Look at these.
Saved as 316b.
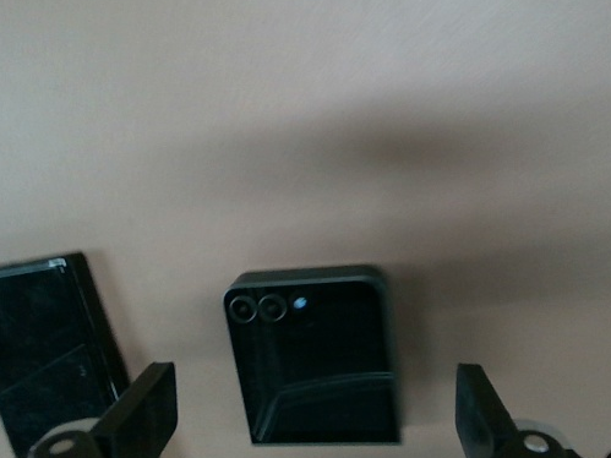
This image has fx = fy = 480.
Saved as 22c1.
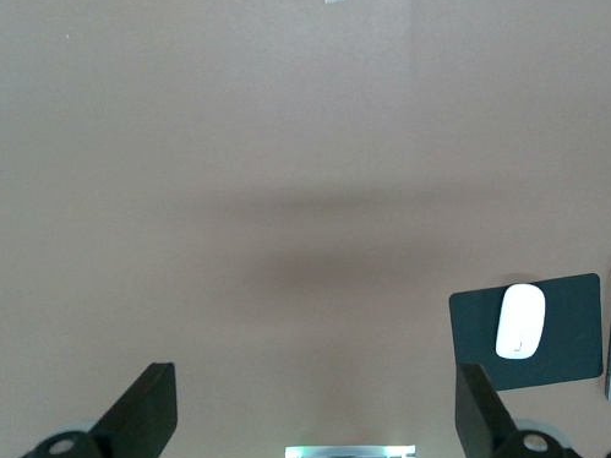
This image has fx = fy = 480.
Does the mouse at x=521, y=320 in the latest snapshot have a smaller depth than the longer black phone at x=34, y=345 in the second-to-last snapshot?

no

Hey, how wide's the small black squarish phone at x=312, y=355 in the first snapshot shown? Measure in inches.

approx. 2.9 inches

